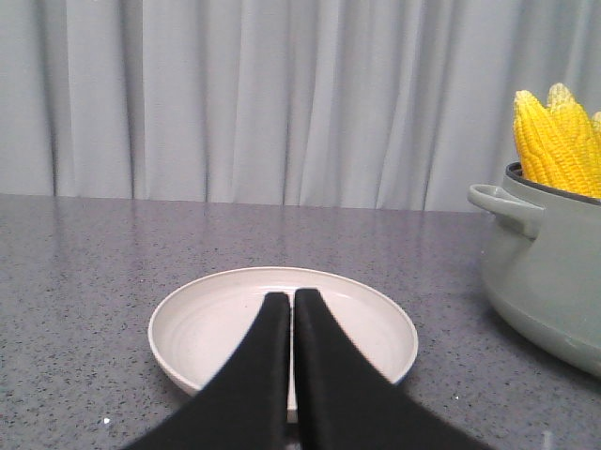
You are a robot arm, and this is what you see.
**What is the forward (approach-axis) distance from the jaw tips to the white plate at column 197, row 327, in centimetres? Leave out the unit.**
20.9

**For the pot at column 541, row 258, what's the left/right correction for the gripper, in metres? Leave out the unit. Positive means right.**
0.189

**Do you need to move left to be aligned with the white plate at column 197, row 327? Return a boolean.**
True

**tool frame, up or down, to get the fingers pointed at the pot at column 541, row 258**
down

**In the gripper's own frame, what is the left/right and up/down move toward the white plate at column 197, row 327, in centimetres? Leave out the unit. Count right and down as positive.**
[-7.0, 15.4]

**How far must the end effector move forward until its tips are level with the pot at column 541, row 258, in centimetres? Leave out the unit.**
20.4

